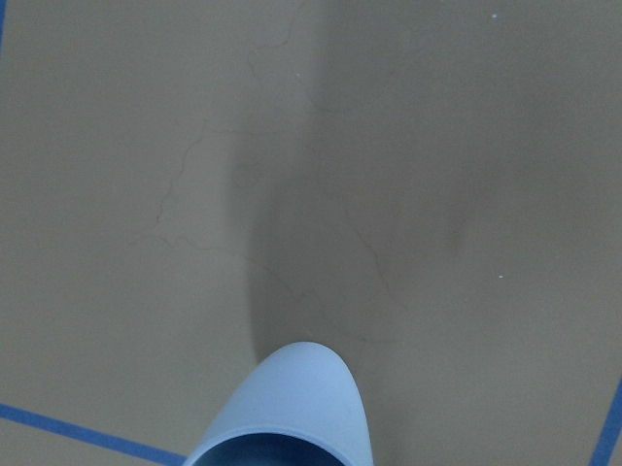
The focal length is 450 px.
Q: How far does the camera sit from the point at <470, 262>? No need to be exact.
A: 25 cm
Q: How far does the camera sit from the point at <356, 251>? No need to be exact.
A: 26 cm
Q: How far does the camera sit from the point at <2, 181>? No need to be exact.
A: 27 cm
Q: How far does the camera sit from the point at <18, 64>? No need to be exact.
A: 26 cm
